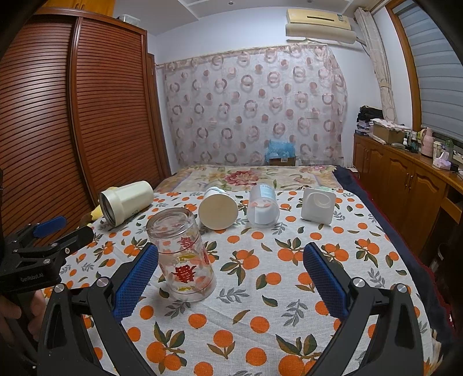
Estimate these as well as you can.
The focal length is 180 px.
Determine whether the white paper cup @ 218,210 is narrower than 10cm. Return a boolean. True
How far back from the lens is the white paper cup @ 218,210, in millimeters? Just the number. 313
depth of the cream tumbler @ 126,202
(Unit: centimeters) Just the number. 36.2
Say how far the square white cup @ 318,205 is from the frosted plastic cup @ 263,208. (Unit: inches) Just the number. 4.1
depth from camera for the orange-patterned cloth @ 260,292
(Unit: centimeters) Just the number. 19.3
